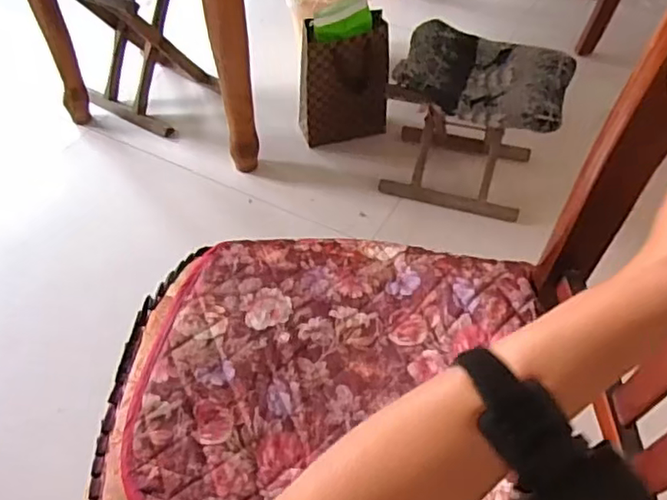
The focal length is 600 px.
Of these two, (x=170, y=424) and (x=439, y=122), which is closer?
(x=170, y=424)

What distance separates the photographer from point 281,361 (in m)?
0.604

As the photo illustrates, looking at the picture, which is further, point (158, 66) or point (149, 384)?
point (158, 66)

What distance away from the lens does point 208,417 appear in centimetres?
55.9

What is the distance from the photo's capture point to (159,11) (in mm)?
1346

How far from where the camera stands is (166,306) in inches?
25.27

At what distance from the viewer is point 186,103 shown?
1491mm

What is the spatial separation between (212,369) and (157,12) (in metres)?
1.045

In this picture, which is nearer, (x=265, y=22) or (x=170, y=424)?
(x=170, y=424)

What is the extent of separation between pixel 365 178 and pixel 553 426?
1.082 m

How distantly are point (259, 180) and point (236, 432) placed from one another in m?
0.854

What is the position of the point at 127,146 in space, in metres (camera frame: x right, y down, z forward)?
(-0.491, -0.246, 1.403)

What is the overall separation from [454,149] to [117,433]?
938 millimetres

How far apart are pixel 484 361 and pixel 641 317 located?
0.246ft

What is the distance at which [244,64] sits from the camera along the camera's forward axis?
1151mm

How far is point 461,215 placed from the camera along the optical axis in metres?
1.254

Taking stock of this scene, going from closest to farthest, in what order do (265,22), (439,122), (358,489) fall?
(358,489), (439,122), (265,22)

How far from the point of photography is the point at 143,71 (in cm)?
146.9

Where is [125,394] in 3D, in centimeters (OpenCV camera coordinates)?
(-20.3, 14.1, 57.9)

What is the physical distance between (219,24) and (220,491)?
833 millimetres

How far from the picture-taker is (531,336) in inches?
11.93

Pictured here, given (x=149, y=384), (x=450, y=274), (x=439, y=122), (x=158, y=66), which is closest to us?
(x=149, y=384)

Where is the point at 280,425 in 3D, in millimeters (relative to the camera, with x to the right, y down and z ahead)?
(-50, 164, 560)
